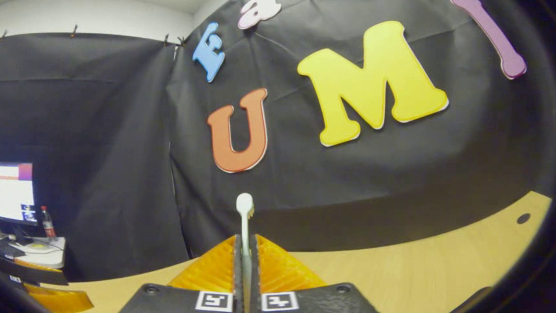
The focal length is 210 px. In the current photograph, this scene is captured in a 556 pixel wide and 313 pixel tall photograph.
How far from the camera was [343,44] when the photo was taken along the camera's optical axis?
0.54 meters

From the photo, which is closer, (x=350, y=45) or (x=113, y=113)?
(x=350, y=45)

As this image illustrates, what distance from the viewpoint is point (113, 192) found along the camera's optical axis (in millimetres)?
724

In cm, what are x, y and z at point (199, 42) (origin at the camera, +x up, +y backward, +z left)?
(81.7, -105.9, 47.1)

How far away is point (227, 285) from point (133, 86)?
1.33 m

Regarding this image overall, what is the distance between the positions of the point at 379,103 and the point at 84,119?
1255 millimetres

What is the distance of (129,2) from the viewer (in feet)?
3.72

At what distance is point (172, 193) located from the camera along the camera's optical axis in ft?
3.17

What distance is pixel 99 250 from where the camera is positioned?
1.973 feet

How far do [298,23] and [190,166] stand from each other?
33.81 inches

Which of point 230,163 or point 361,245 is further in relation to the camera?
point 230,163

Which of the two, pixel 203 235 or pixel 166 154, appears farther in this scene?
pixel 166 154

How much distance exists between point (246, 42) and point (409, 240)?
104.6 centimetres

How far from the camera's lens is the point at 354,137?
1.697 feet

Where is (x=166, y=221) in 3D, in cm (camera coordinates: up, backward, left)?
(-37.8, -88.1, 53.7)

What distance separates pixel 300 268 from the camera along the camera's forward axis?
100mm

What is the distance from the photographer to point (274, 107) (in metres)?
0.69
